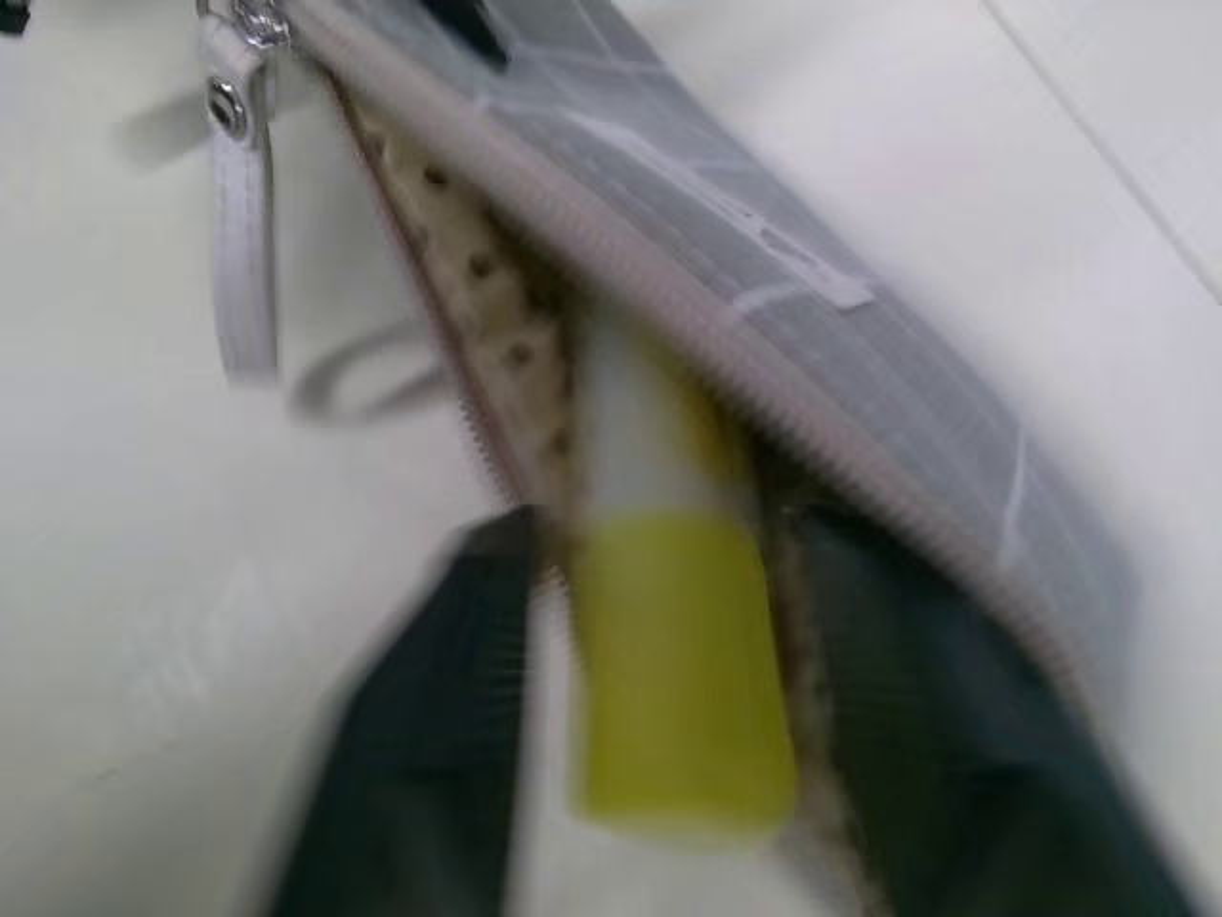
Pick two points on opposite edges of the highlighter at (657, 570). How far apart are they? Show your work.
True size ~ 2.4 cm
Endpoints: (570, 575), (764, 565)
Size in the image = sqrt((764 - 570)**2 + (575 - 565)**2) = 194 px
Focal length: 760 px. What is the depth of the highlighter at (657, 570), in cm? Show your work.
Depth = focal length * true size / size in the image = 760 * 2.4 / 194 = 9.4 cm
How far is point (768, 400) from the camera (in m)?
0.093
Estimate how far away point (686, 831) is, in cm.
8.2
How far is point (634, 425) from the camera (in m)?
0.098
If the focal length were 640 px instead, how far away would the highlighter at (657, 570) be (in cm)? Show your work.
Depth = focal length * true size / size in the image = 640 * 2.4 / 194 = 7.9 cm
